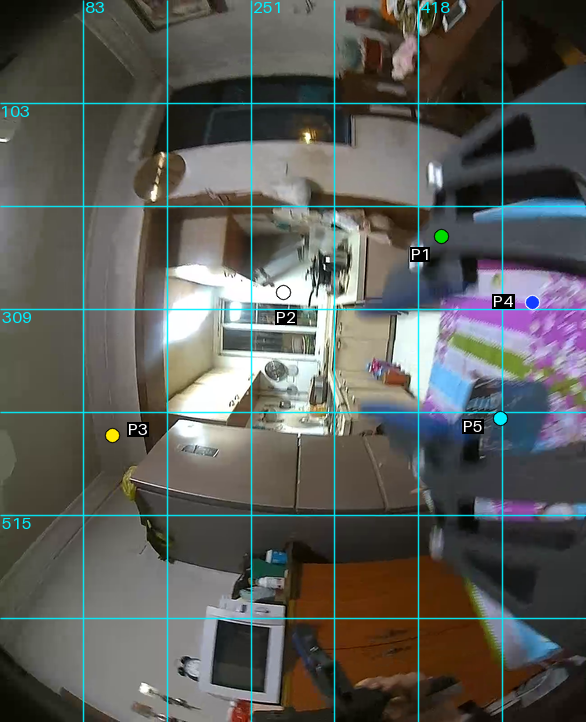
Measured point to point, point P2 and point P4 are 3.4 m apart.
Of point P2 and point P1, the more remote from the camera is point P2.
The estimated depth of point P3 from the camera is 1.6 m.
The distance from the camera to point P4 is 0.3 m.
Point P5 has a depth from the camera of 0.3 m.
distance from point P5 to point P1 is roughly 0.4 m
